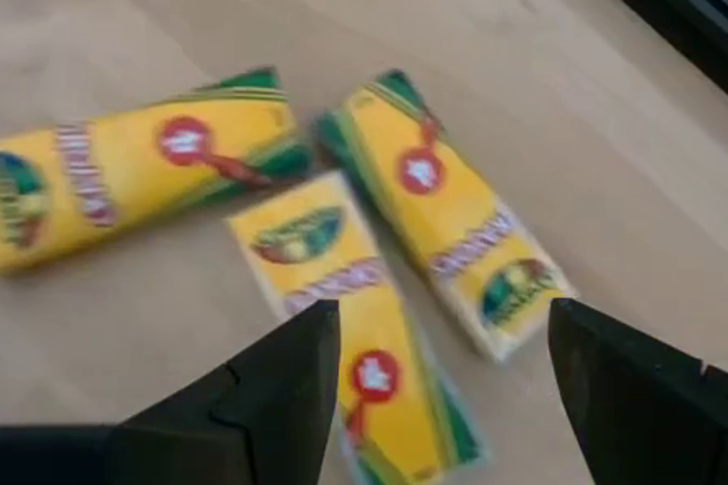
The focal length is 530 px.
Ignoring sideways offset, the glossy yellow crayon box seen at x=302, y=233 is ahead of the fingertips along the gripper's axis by 5.0 cm.
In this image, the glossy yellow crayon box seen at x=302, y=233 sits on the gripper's left.
